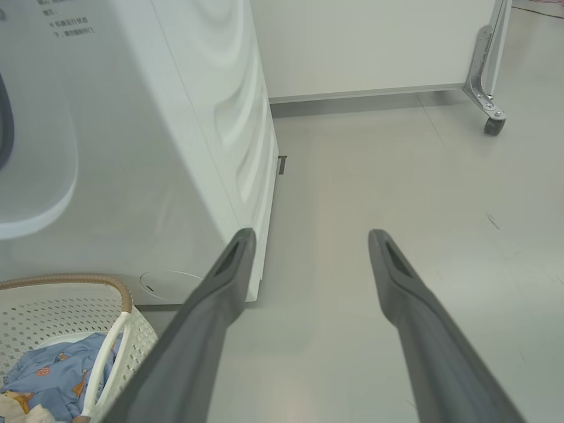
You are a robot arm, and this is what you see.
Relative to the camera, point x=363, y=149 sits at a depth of 0.83 metres.
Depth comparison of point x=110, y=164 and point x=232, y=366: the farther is point x=232, y=366.
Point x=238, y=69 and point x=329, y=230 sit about 0.34 metres from each other.
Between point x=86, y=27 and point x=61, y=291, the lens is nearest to point x=86, y=27.
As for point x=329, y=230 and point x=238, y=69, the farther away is point x=329, y=230.
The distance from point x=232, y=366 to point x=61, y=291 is 0.28 metres.
